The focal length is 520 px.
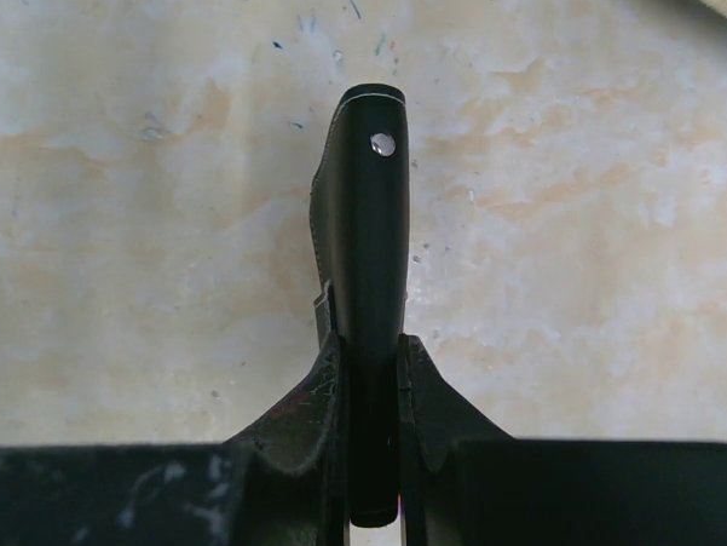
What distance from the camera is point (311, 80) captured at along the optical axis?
0.23 meters

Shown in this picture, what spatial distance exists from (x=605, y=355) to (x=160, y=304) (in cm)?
21.1

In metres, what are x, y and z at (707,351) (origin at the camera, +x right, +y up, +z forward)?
(0.184, -0.042, 0.266)

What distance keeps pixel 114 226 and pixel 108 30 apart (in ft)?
0.26

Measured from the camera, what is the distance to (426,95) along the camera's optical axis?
0.769ft

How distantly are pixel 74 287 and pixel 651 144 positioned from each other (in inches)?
10.76

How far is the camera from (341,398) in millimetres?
96

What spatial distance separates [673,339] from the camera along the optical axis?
0.26 metres

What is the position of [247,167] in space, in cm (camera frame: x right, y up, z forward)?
(-4.9, 4.4, 22.4)

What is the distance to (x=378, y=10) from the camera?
0.23 m

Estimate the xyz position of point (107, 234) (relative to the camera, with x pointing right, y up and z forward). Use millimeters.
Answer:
(-103, 16, 217)

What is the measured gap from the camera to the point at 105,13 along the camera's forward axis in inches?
8.36

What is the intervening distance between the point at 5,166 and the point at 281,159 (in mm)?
105

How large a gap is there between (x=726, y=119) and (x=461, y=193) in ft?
0.50

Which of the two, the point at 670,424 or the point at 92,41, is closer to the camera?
the point at 92,41

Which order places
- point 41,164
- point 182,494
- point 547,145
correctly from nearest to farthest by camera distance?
point 182,494 < point 41,164 < point 547,145

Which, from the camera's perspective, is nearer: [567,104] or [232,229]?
[232,229]

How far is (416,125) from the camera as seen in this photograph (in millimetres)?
234

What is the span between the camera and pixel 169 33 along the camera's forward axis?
0.22 m

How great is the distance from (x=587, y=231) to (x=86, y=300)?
227mm

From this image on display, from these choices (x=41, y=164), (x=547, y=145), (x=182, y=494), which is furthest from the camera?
(x=547, y=145)

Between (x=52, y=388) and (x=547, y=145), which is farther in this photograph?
(x=547, y=145)

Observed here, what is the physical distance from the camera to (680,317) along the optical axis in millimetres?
262
